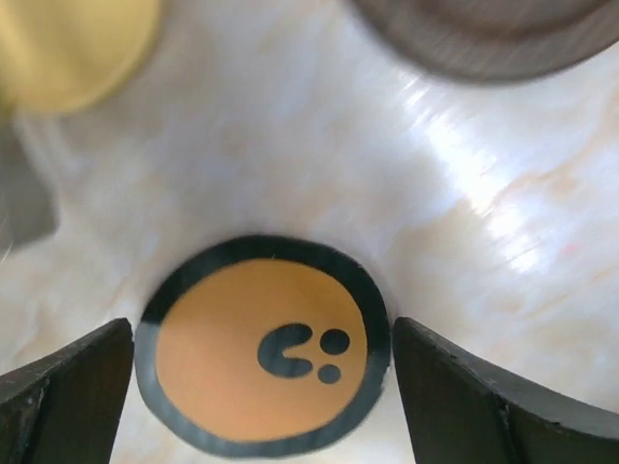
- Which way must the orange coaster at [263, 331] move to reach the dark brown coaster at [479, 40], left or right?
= right
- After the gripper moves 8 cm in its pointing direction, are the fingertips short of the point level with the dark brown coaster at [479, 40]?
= no
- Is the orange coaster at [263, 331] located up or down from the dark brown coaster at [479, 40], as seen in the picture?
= down
